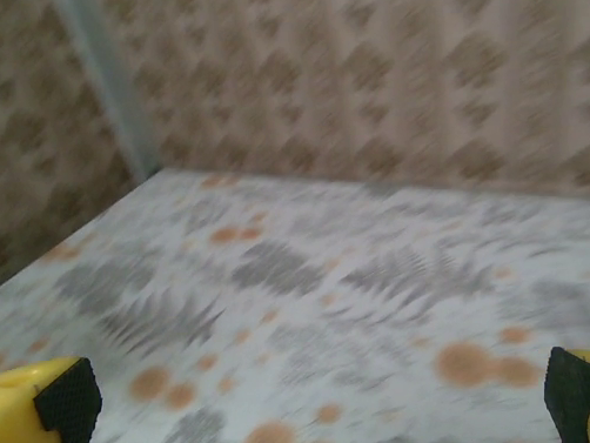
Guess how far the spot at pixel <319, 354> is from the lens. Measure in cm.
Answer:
About 43 centimeters.
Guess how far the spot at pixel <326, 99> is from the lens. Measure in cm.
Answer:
About 67 centimeters.
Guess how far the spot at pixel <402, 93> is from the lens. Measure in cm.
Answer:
About 60 centimeters.
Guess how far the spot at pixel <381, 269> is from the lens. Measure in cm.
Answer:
About 51 centimeters.
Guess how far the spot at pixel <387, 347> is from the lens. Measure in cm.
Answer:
About 42 centimeters.
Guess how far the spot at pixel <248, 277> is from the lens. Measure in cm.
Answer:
About 55 centimeters.
